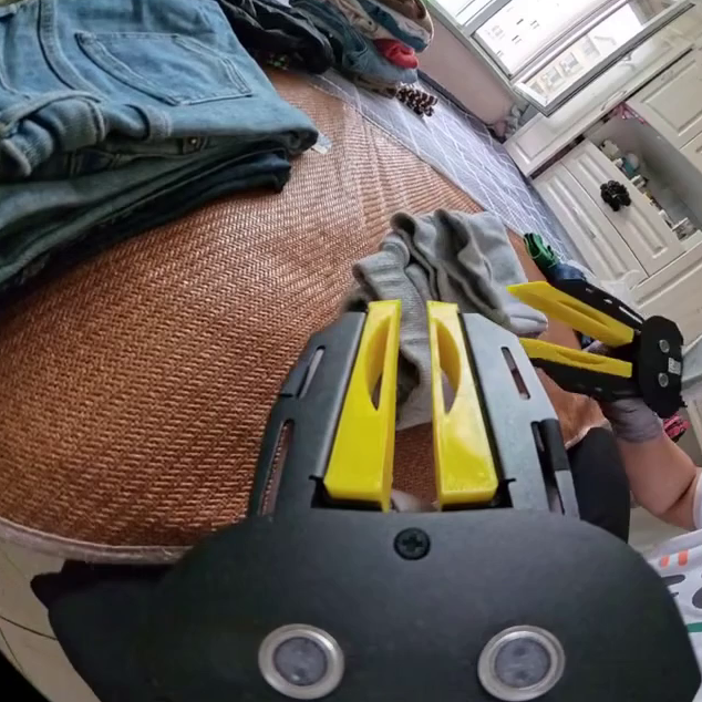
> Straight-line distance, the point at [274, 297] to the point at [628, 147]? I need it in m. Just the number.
3.588
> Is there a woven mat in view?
yes
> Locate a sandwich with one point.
sandwich not found
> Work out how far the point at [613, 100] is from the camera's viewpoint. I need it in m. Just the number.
1.405
